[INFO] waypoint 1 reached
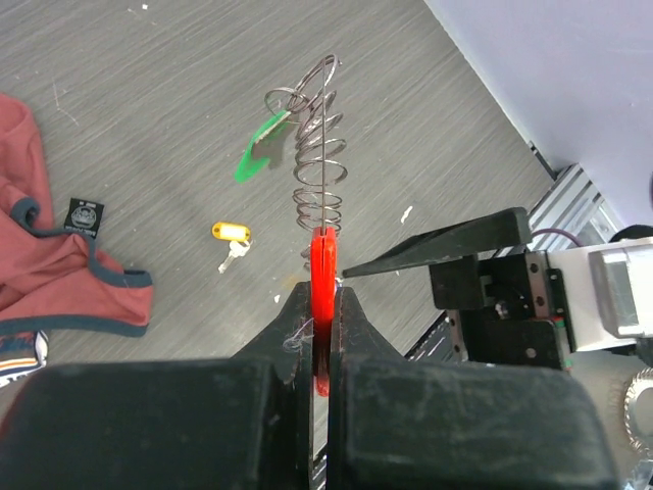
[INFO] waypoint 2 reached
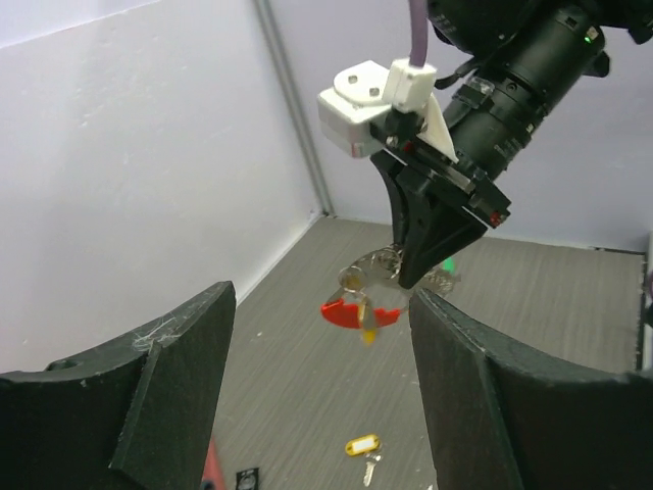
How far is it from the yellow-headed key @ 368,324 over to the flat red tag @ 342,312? 2.5 cm
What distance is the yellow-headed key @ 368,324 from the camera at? 32.9 cm
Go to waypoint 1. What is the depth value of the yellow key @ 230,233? 51.7 cm
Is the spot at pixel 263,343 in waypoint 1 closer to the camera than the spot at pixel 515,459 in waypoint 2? no
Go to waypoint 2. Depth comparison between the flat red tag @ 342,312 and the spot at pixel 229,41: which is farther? the spot at pixel 229,41
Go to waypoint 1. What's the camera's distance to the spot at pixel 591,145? 69.0 cm
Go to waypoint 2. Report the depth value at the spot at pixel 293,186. 100.9 cm
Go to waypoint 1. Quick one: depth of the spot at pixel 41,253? 41.9 cm
